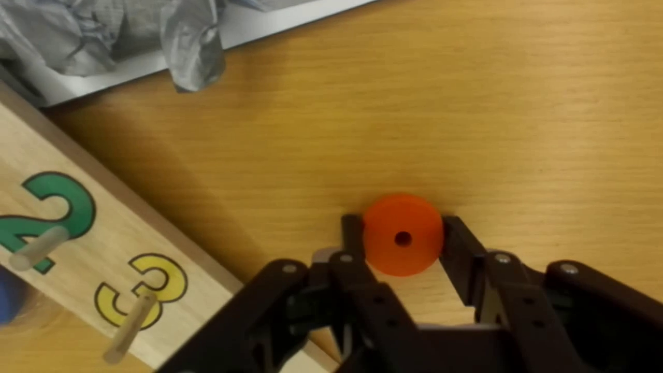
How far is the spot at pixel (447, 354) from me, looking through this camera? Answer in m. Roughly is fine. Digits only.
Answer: 0.09
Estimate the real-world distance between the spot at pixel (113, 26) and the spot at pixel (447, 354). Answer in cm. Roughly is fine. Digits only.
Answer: 14
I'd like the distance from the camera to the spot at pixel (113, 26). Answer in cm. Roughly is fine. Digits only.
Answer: 13
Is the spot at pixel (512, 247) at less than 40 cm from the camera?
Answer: yes
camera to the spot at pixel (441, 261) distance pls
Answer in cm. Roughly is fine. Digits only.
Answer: 17
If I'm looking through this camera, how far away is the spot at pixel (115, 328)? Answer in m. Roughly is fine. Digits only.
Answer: 0.16
